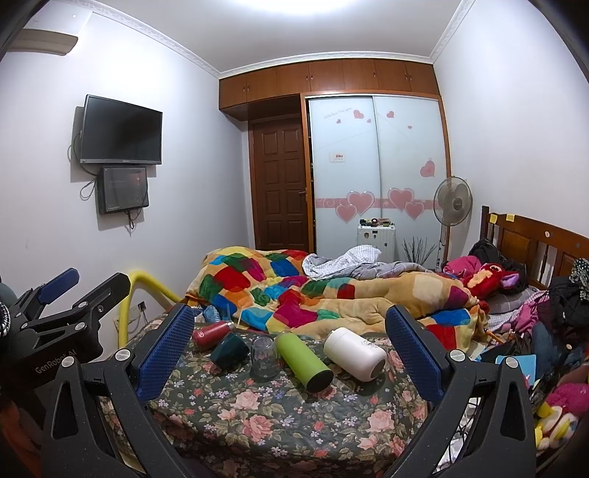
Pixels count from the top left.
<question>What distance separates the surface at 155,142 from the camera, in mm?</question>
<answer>Approximately 1342 mm</answer>
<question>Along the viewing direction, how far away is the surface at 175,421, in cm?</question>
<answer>Approximately 30.5 cm</answer>
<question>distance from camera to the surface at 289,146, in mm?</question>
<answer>Approximately 2855 mm</answer>
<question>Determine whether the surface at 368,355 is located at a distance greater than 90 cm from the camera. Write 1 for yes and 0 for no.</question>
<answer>0</answer>
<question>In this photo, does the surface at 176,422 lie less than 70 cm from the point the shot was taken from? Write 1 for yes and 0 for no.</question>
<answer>1</answer>
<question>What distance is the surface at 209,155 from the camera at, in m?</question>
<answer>Approximately 2.233 m</answer>
